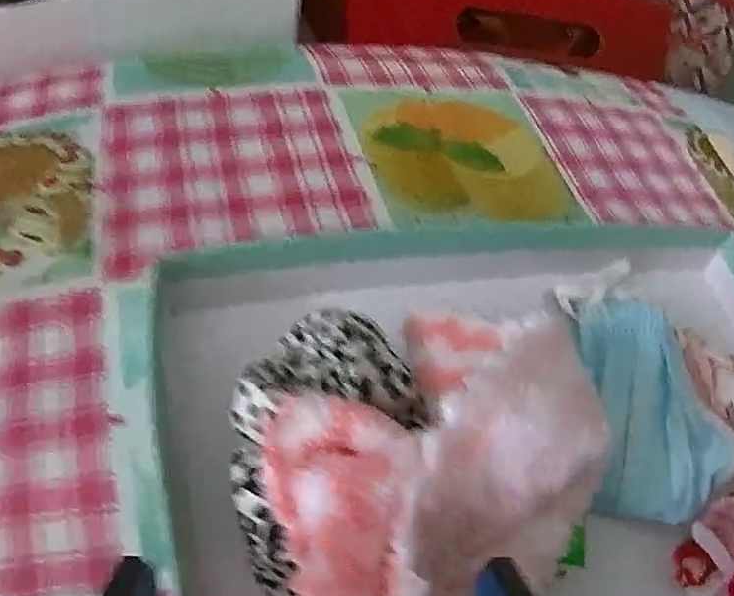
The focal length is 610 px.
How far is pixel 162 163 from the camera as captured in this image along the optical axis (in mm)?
282

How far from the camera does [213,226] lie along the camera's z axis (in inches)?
10.29

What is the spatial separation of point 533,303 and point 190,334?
0.481 feet

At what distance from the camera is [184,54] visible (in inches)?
13.34

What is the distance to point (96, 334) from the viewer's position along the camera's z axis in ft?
0.721

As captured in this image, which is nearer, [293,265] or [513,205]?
[293,265]

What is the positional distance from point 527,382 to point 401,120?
8.97 inches

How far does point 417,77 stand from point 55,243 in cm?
23.3

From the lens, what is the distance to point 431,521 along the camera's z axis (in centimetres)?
12.3

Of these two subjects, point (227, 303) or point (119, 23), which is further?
point (119, 23)

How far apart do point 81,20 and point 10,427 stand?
281mm

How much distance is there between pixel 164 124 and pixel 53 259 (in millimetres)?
99

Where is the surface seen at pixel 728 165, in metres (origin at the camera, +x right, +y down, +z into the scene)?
(0.273, -0.112, 0.398)

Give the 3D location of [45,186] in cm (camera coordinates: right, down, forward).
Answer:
(-15.2, -6.0, 26.3)

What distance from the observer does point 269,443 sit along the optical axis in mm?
142

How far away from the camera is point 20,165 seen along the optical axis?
0.268 meters

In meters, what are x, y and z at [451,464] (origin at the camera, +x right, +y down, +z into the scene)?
(0.018, 0.035, 0.125)

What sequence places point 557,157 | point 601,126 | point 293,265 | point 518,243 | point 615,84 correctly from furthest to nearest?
point 615,84, point 601,126, point 557,157, point 518,243, point 293,265

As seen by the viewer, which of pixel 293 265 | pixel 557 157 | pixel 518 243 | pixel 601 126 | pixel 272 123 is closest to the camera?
pixel 293 265

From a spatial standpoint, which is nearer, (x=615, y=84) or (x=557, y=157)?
(x=557, y=157)

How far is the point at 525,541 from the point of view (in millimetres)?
143

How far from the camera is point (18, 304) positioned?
222 mm

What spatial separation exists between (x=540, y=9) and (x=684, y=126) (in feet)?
0.516
